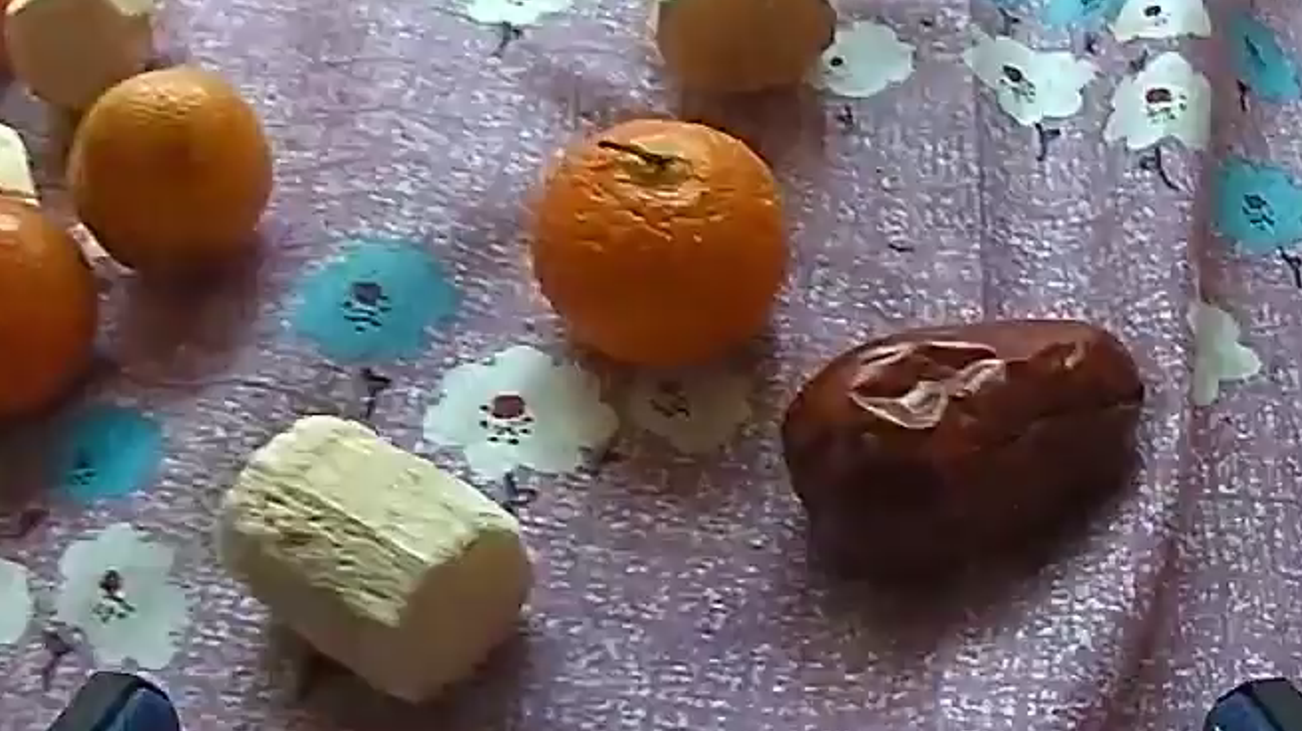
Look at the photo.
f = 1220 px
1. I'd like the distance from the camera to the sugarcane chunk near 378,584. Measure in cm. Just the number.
13.1
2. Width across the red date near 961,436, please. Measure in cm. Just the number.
3.0
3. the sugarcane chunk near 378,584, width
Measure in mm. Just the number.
39
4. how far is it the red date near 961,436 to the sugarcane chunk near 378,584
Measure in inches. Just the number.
2.7
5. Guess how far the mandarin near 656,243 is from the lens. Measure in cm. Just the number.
16.2
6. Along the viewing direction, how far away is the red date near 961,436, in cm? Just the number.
14.3
